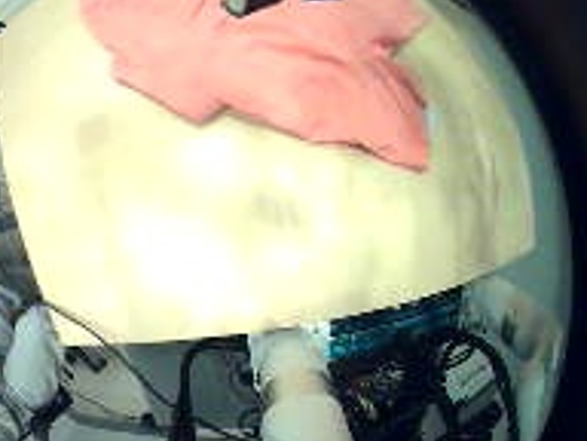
What's the depth to the surface at (29, 225) in meters? No need to be exact. Use a full sentence. Answer: The depth of the surface at (29, 225) is 0.21 metres.
So how far away from us is the surface at (59, 93) in this picture in meters? No need to be exact. Use a full sentence. Answer: Seen from the camera, the surface at (59, 93) lies at a depth of 0.22 metres.
In this picture, how far from the camera is the surface at (53, 228) in meters? No need to be exact. Use a full sentence. Answer: The surface at (53, 228) sits 0.23 metres from the camera.
Determine whether the surface at (151, 252) or the surface at (310, 307) is closer to the camera. Use a full sentence. Answer: Depth-wise, of the surface at (151, 252) and the surface at (310, 307), the nearer is the surface at (151, 252).
Is distance camera to the surface at (322, 421) smaller than 0.14 metres? Answer: no
What depth does the camera see the surface at (169, 191) at in meters? No need to be exact. Use a full sentence. Answer: The photo places the surface at (169, 191) at a depth of 0.28 metres.
